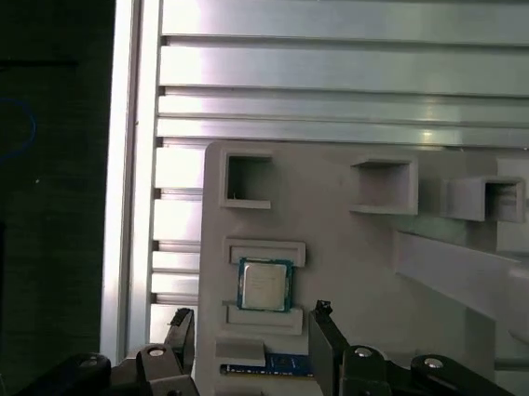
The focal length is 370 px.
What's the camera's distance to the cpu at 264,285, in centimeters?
about 26.0cm
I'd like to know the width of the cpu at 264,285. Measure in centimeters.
about 3.8cm
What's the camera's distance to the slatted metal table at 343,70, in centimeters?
about 28.5cm
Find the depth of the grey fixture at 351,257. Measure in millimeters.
about 272mm
